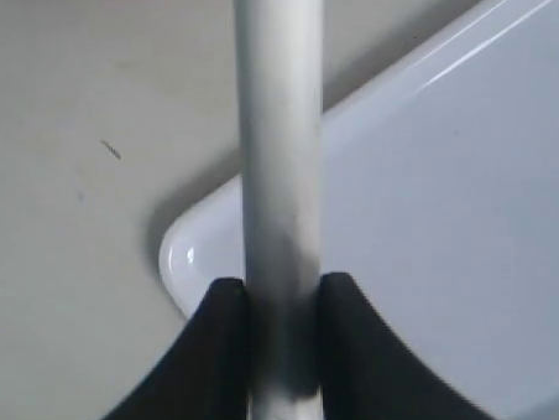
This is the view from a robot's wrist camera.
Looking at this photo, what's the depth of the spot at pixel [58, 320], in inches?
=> 13.6
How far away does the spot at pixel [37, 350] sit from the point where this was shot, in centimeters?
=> 35.3
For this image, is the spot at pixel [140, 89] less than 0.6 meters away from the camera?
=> Yes
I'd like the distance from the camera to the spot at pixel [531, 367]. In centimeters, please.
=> 30.4
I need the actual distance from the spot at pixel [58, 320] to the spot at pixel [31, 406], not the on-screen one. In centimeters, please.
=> 5.7
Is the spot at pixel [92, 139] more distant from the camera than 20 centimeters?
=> Yes
